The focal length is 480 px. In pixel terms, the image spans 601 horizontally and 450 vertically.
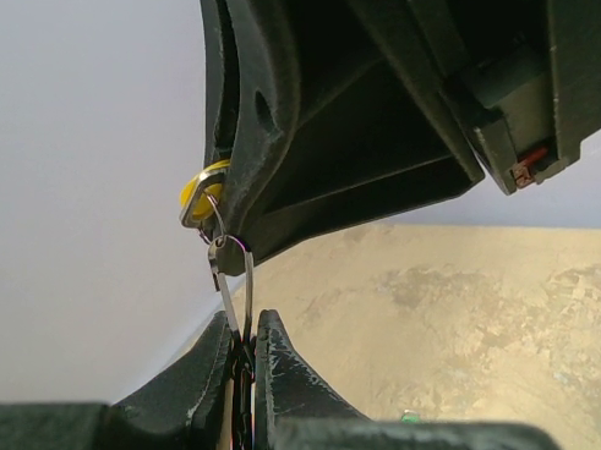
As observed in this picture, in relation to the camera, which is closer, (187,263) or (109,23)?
(109,23)

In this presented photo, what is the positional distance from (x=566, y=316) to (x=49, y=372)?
0.63m

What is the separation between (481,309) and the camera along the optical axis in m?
0.58

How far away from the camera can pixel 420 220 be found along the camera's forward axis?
0.81 meters

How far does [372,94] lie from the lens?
0.325ft

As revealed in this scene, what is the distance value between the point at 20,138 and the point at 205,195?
557 mm

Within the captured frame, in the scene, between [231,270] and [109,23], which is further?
[109,23]

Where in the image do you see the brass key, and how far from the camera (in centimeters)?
[198, 190], 11.9 centimeters

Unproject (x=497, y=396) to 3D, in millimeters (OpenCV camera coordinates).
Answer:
(199, 174, 483)

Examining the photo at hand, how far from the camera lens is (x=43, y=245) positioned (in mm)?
589

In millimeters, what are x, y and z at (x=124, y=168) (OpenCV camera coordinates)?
(-255, -82, 678)

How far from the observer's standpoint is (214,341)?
0.368ft

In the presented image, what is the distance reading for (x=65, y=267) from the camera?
0.61 metres

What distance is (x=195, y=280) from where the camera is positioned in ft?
2.56

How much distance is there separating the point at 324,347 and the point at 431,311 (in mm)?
145

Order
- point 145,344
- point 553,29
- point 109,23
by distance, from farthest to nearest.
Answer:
1. point 145,344
2. point 109,23
3. point 553,29

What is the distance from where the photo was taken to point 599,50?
7.0 cm

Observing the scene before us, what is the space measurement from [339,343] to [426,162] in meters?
0.54

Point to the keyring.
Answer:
(229, 279)
